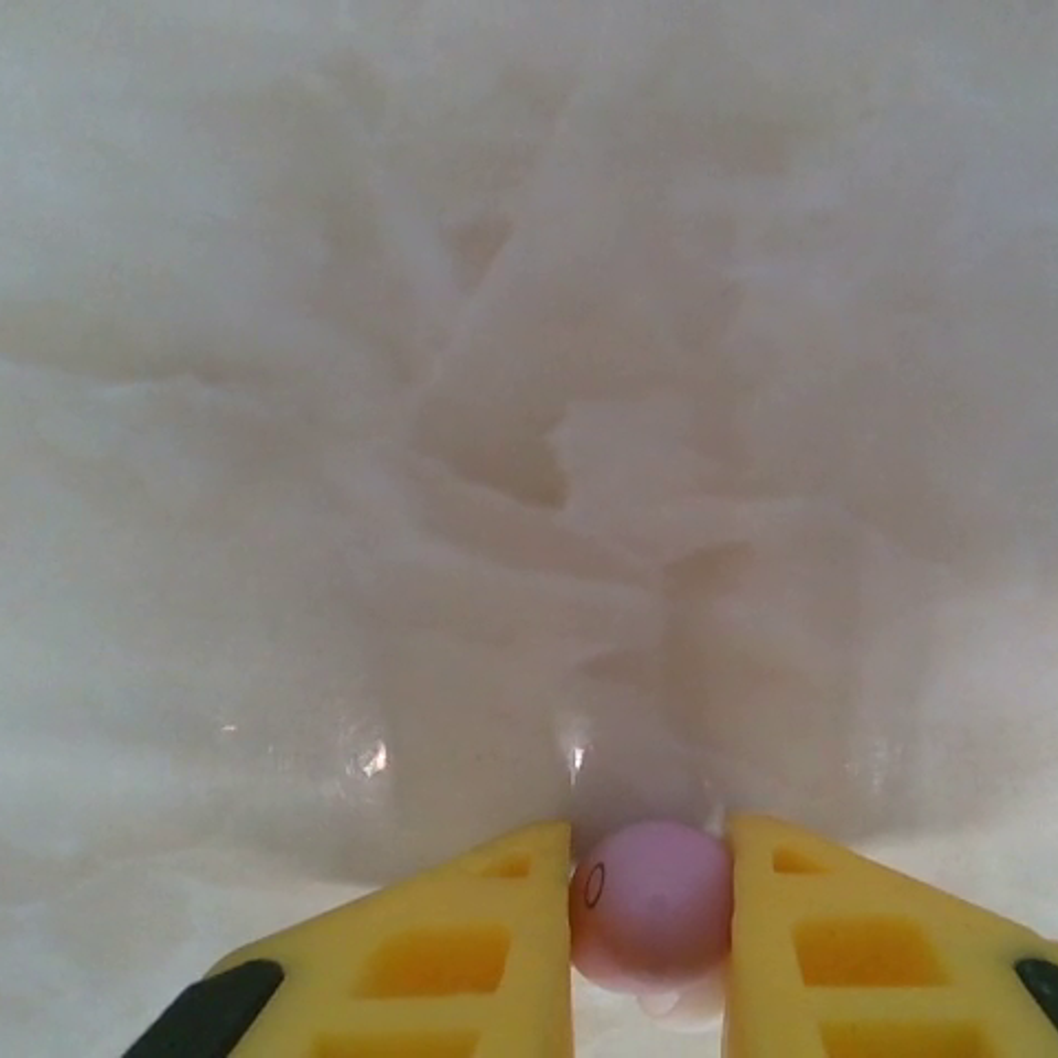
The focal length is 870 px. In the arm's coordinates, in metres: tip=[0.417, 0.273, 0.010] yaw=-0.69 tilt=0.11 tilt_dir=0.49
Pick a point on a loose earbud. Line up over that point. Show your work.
Loose earbud: at (651, 900)
Where the gripper would land: (652, 865)
Error right in the picture ≈ 0.000 m
Error up in the picture ≈ 0.005 m, ignoring height (the point only appears below the landing spot because of the viewpoint)
Picture right, in the arm's axes = (cos(yaw), sin(yaw)) = (cos(-0.69), sin(-0.69)) = (0.771, -0.637)
Picture up, in the arm's axes = (-sin(yaw), cos(yaw)) = (0.637, 0.771)
Move = error right * picture right + error up * picture up = 0.000 * (0.771, -0.637) + 0.005 * (0.637, 0.771) = (0.003, 0.004) m
Goal = tip + move = (0.417, 0.273) + (0.003, 0.004) = (0.420, 0.277) m
Distance to move = sqrt(0.003^2 + 0.004^2) = 0.005 m
Lined up already (within 0.02 m)? 0.005 < 0.02, so yes
